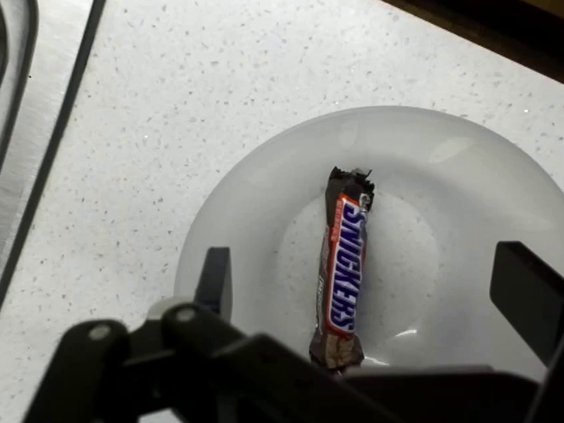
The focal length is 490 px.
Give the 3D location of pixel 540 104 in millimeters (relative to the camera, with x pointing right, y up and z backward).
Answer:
(162, 67, -311)

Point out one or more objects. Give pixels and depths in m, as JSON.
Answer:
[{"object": "translucent plastic bowl", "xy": [426, 253], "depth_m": 0.330}]

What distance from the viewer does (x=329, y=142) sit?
0.31 metres

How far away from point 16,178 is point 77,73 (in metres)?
0.08

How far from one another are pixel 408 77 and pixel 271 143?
9.6cm

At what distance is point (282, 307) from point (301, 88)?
0.15 metres

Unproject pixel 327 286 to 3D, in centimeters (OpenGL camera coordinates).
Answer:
(2.8, -4.5, -29.5)

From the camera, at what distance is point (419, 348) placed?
34.0cm

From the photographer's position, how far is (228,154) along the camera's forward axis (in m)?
0.32

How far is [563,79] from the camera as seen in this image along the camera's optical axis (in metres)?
1.16

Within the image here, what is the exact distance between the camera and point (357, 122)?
0.973ft

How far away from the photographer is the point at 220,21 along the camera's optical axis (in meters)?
0.31

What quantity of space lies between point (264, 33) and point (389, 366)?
0.783ft

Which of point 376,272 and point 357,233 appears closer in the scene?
point 357,233

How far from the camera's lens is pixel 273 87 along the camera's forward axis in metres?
0.31

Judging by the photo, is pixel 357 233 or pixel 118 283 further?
pixel 118 283

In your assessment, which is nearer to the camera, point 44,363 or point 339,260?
point 339,260

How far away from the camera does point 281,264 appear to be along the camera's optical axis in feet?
1.09
